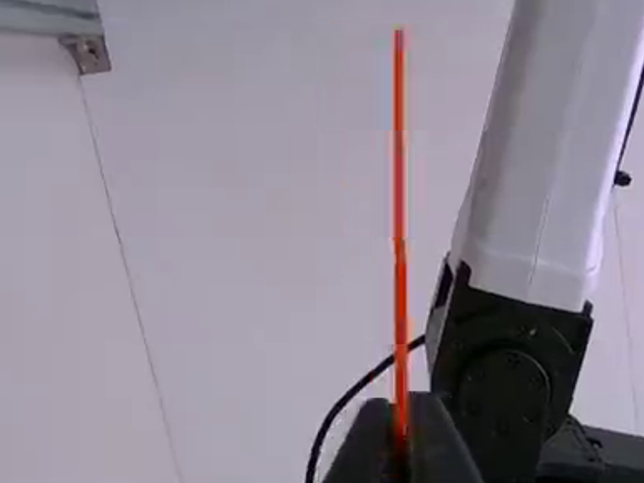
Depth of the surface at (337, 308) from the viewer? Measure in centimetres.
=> 82.7 cm
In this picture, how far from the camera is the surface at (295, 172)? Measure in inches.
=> 31.0 in
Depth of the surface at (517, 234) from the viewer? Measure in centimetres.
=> 24.7 cm
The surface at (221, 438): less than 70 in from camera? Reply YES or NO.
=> YES
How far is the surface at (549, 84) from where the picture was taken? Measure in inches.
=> 9.4 in
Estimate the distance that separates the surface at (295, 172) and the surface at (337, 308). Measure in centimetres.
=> 17.6 cm
